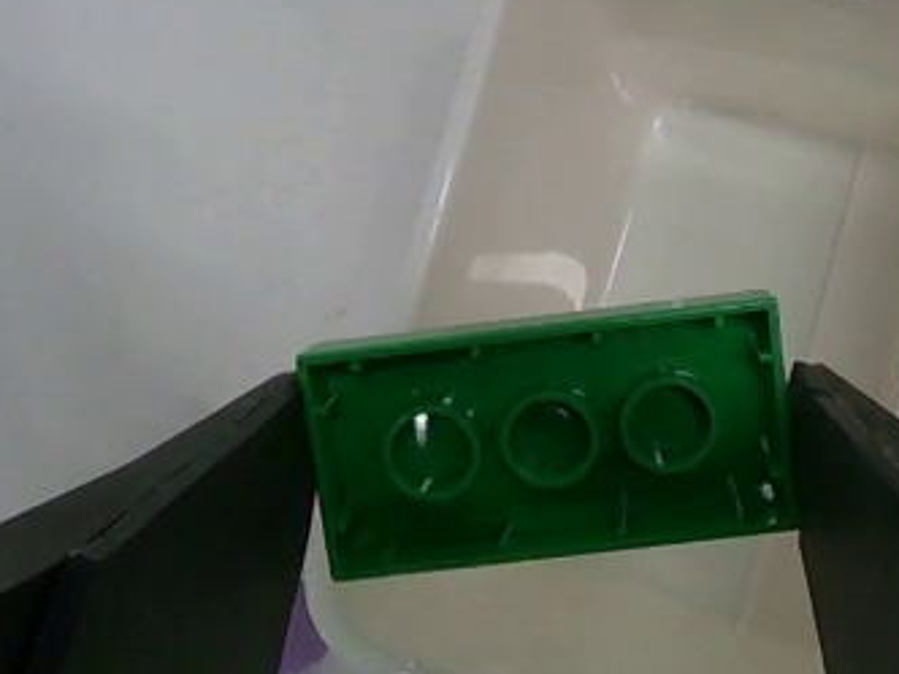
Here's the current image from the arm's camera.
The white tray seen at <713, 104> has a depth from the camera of 27.1 centimeters.
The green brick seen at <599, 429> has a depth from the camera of 13.5 centimeters.
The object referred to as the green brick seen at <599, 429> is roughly 5.9 centimeters long.
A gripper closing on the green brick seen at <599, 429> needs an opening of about 2.9 centimeters.
